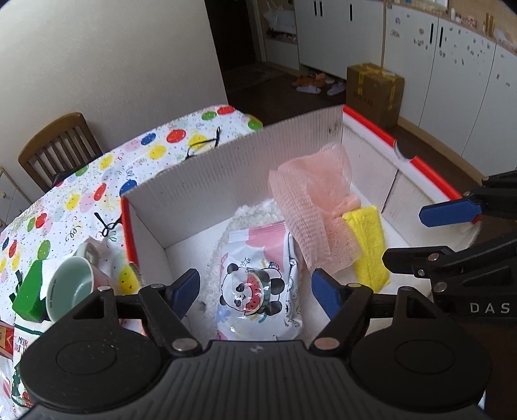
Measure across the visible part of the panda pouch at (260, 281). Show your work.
Physical size ≈ 6.7 cm
Edge pixels: (220, 284), (298, 279)
Apparent size = sqrt((298 - 220)^2 + (284 - 279)^2) = 78 px
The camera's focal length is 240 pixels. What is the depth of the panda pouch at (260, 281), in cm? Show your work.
Depth = focal length * physical size / apparent size = 240 * 6.7 / 78 = 20.6 cm
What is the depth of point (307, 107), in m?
1.808
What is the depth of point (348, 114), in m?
0.252
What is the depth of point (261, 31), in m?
2.189
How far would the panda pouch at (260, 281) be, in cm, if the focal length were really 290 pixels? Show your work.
Depth = focal length * physical size / apparent size = 290 * 6.7 / 78 = 24.9 cm
